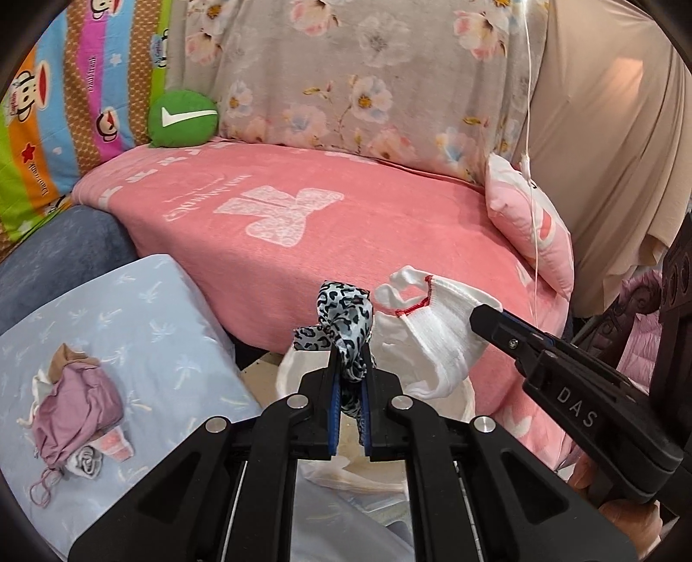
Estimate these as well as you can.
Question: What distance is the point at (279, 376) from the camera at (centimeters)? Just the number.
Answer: 28.3

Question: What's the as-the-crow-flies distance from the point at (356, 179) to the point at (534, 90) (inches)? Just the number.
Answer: 26.9

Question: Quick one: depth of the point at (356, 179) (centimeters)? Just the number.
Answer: 72.4

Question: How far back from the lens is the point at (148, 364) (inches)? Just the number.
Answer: 10.4

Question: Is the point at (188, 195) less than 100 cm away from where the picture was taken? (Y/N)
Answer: Y

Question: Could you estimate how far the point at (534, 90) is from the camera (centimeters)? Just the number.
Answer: 52.7

